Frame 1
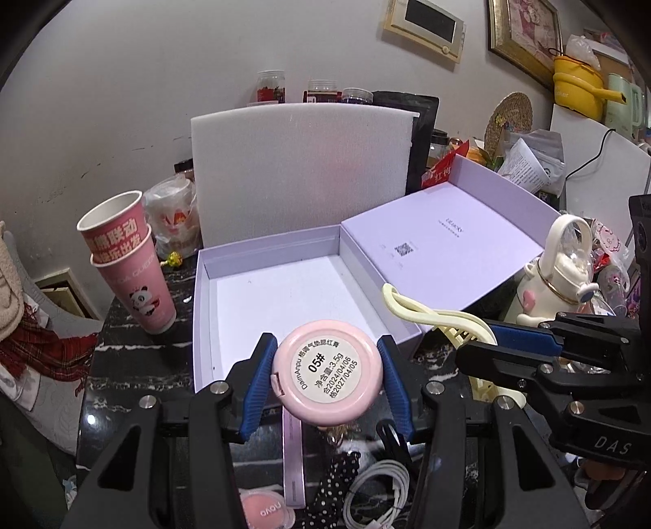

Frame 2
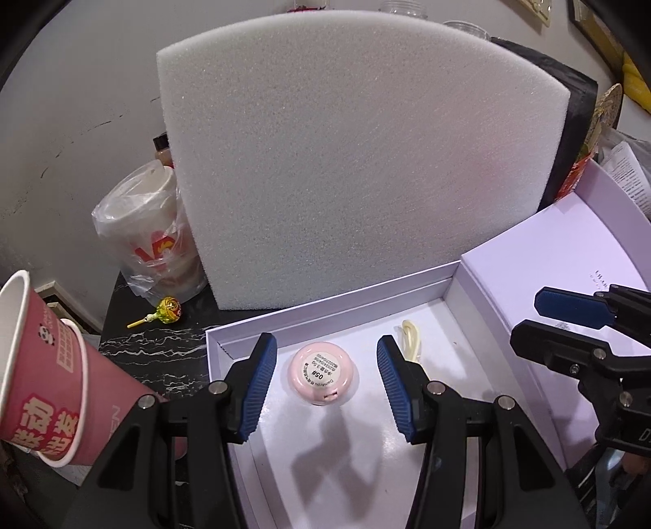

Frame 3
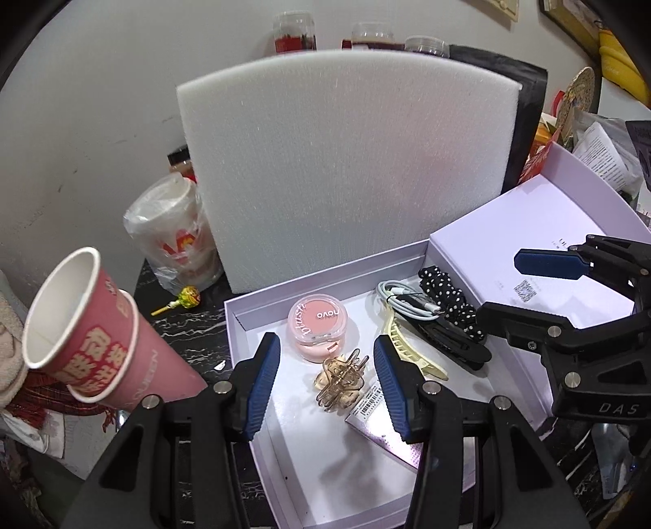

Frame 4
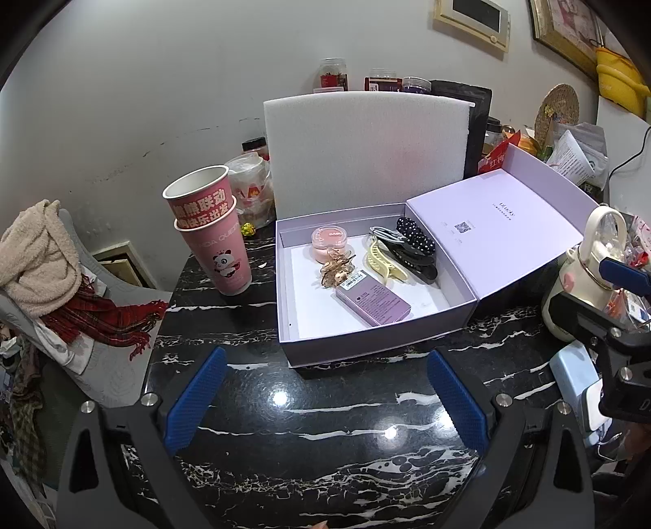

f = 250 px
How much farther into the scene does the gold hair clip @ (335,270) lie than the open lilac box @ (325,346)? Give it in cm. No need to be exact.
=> 10 centimeters
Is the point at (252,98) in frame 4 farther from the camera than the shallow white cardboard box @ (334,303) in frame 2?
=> yes
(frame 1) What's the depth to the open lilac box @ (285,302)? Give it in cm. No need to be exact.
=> 33 centimeters
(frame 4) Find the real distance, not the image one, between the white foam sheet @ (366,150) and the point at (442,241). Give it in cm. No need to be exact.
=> 19 centimeters
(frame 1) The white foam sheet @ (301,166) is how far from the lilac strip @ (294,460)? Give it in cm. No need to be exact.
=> 36 centimeters
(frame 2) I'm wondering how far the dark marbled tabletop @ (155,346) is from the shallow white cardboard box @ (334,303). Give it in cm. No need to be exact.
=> 20 centimeters
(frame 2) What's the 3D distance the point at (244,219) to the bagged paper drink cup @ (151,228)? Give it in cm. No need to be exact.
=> 9 centimeters
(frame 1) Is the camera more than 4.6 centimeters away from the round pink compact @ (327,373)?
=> yes
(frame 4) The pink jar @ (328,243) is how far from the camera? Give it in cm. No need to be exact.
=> 37 centimeters
